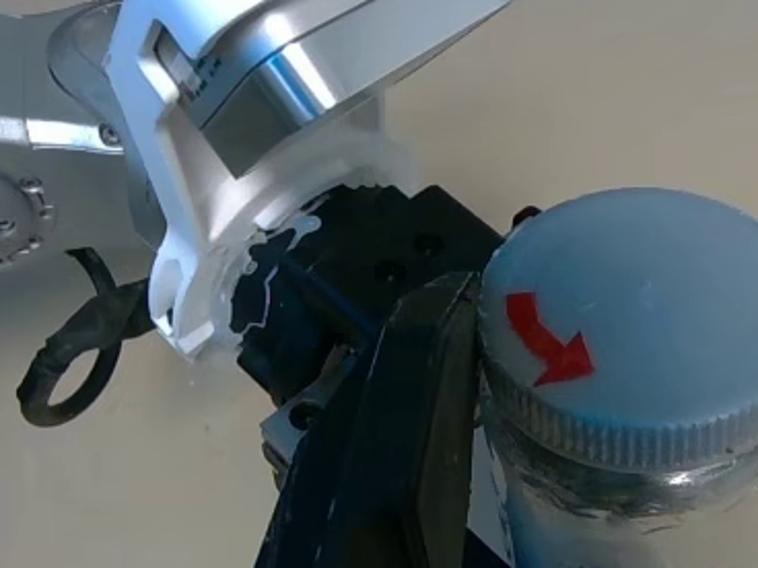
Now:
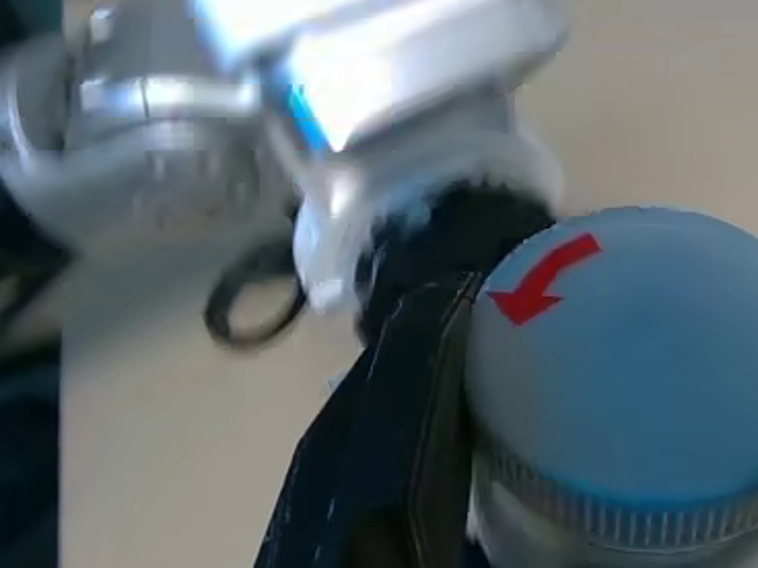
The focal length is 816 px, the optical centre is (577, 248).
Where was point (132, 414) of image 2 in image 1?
out of view
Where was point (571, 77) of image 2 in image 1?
hidden
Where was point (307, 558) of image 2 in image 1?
on the gripper
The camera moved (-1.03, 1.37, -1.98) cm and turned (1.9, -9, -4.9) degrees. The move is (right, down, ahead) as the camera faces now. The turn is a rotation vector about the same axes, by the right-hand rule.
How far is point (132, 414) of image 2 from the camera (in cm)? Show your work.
Same point in image 1: out of view, so can't triangulate
Depth by eye: about 31.7 cm
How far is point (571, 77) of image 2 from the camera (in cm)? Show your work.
Same point in image 1: hidden, so can't triangulate
Depth by eye: about 47.8 cm
